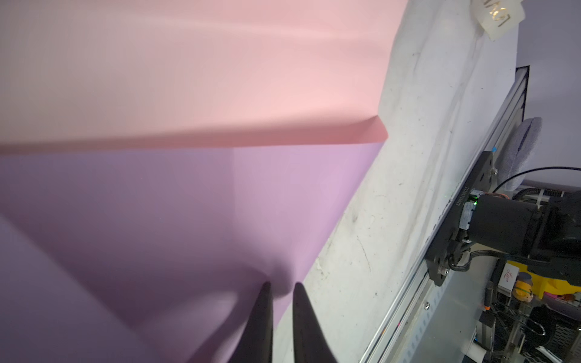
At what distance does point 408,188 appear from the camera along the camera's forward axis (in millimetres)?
187

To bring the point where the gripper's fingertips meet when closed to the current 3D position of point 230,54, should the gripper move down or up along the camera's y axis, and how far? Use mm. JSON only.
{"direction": "up", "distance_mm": 86}

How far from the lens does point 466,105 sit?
0.768 feet

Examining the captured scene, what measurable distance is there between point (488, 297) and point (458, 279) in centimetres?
31.3

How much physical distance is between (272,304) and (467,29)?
0.288 meters

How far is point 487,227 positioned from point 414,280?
114 millimetres

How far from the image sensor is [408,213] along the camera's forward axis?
0.641 ft

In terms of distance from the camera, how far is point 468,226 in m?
0.266

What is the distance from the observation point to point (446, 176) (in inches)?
9.35

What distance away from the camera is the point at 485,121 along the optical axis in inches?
11.31

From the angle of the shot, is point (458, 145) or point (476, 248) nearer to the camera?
point (458, 145)

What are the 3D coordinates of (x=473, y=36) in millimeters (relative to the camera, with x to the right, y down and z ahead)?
(196, -139, 213)

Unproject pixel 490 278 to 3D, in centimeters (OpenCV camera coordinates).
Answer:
(52.1, 23.5, 51.7)

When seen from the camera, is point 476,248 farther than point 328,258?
Yes

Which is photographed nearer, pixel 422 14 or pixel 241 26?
pixel 241 26

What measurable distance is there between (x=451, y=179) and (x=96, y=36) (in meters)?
0.319

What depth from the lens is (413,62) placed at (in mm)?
155

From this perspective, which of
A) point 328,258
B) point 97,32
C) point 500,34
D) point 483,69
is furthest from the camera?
point 483,69

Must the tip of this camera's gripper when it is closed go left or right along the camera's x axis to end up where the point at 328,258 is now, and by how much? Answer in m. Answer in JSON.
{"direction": "right", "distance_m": 0.030}

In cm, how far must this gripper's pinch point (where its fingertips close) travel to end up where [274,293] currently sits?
2.1

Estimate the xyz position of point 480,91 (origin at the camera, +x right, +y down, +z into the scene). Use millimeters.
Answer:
(242, -102, 253)

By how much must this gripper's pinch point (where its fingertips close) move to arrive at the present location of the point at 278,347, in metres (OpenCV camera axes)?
(-0.003, 0.047, 0.033)

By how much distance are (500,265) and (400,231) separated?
55.4 cm

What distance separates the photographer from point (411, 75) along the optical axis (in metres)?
0.157

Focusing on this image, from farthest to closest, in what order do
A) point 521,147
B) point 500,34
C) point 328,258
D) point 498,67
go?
point 521,147 > point 498,67 > point 500,34 > point 328,258

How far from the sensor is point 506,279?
1.619ft

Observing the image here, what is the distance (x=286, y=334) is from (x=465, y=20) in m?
0.299
